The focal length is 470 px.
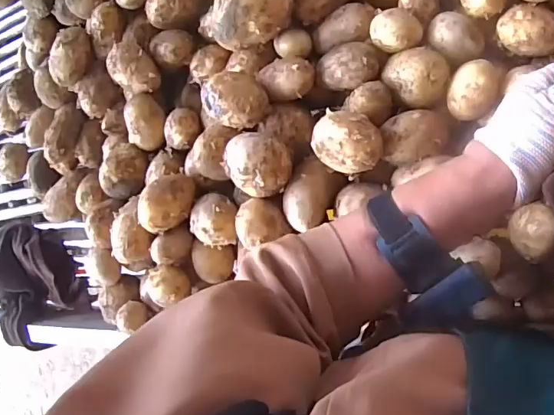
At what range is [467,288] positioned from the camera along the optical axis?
311 mm

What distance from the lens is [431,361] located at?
0.227 metres

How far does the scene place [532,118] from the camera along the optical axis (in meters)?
0.274

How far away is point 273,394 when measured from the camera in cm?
22.5

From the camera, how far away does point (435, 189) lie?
307mm

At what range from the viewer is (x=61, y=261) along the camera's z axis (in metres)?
0.695
